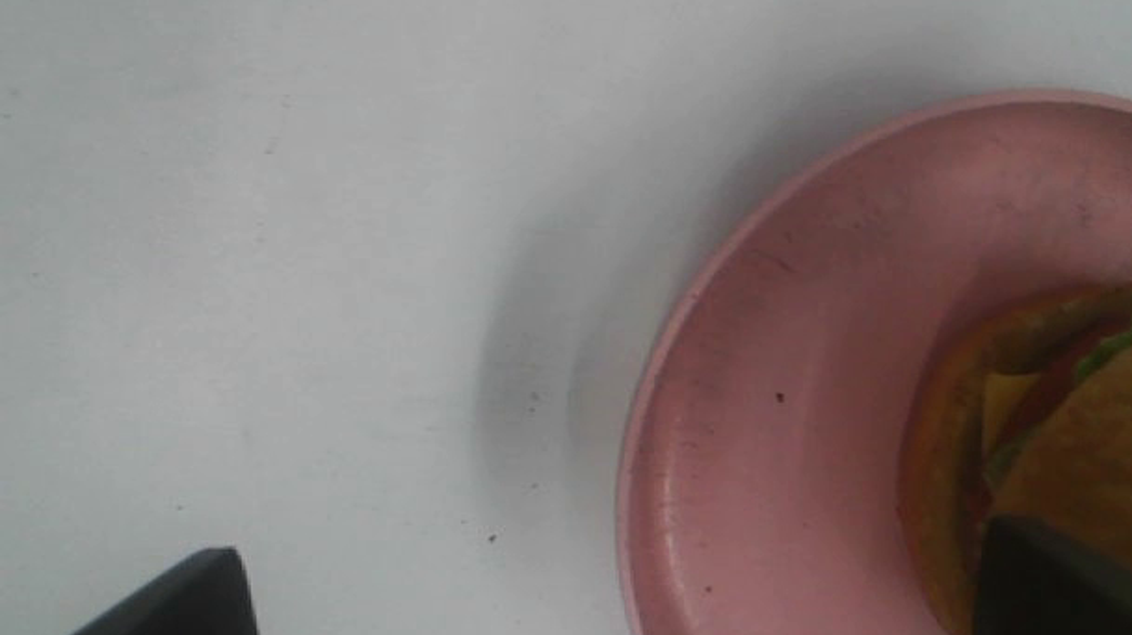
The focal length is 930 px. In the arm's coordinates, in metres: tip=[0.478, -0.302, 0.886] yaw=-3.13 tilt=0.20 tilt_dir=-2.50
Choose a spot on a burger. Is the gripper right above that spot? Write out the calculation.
Burger: pixel (1097, 448)
Spot straight below the gripper: (505, 356)
Gap right in the picture ≈ 0.112 m
Gap up in the picture ≈ -0.002 m
Picture right, in the arm's axes = (cos(yaw), sin(yaw)) = (cos(-3.13), sin(-3.13)) = (-1.000, -0.012)
Picture up, in the arm's axes = (-sin(yaw), cos(yaw)) = (0.012, -1.000)
Move = gap right * picture right + gap up * picture up = 0.112 * (-1.000, -0.012) + (-0.002) * (0.012, -1.000) = (-0.112, 0.001) m
Target = tip + move = (0.478, -0.302) + (-0.112, 0.001) = (0.366, -0.301) m
Length of the move = sqrt((-0.112)^2 + 0.001^2) = 0.112 m
Lined up (within 0.02 m)? 0.112 >= 0.02, so no
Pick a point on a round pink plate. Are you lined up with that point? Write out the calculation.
Round pink plate: pixel (781, 561)
Spot straight below the gripper: (505, 356)
Gap right in the picture ≈ 0.075 m
Gap up in the picture ≈ -0.058 m
Picture right, in the arm's axes = (cos(yaw), sin(yaw)) = (cos(-3.13), sin(-3.13)) = (-1.000, -0.012)
Picture up, in the arm's axes = (-sin(yaw), cos(yaw)) = (0.012, -1.000)
Move = gap right * picture right + gap up * picture up = 0.075 * (-1.000, -0.012) + (-0.058) * (0.012, -1.000) = (-0.076, 0.057) m
Target = tip + move = (0.478, -0.302) + (-0.076, 0.057) = (0.402, -0.245) m
Length of the move = sqrt((-0.076)^2 + 0.057^2) = 0.095 m
Lined up (within 0.02 m)? 0.095 >= 0.02, so no
